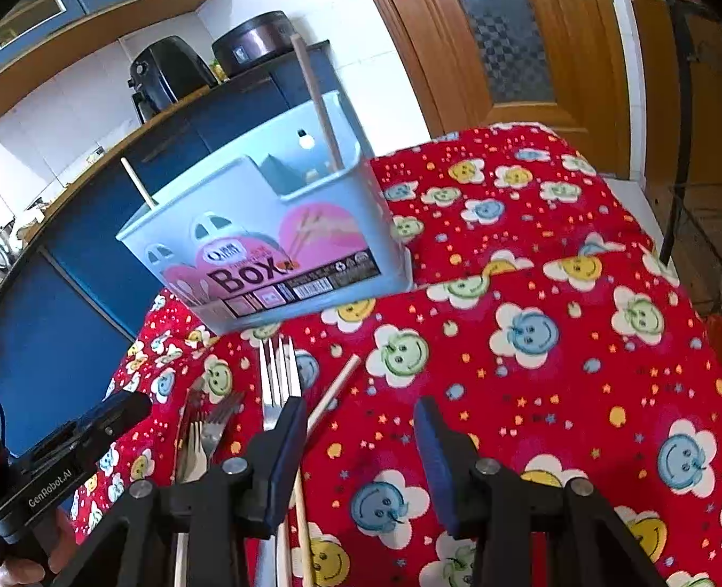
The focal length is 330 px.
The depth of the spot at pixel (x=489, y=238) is 24.1 cm.
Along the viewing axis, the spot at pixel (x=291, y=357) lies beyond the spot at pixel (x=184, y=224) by 3.0 cm.
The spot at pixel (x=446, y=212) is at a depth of 28.4 cm.
